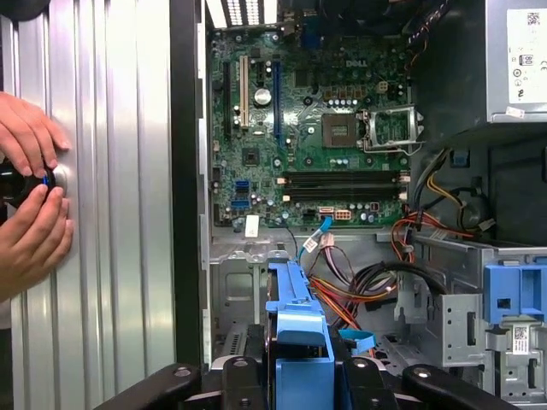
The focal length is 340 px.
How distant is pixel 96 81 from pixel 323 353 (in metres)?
0.453

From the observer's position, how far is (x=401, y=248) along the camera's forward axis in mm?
413

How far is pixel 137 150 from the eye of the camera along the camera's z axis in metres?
0.437

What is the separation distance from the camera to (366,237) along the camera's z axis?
16.98 inches

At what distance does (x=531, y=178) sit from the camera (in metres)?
0.356

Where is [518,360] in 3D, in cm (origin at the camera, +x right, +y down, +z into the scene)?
(20.4, 12.5, 27.8)

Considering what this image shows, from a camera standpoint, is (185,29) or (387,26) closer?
(185,29)

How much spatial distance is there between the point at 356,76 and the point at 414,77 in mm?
74

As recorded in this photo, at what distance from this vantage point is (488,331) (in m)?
0.276

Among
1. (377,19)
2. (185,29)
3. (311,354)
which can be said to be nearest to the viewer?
(311,354)

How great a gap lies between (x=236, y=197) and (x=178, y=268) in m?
0.169

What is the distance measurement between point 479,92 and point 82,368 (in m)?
0.550

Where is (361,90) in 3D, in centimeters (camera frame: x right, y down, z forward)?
(11.0, -14.8, 41.8)

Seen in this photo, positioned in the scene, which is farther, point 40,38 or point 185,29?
point 40,38

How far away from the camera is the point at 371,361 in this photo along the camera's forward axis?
112mm

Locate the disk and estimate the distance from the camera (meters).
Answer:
(300,328), 0.126 meters

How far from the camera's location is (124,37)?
1.426 ft

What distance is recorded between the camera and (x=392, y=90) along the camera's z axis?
0.416 m
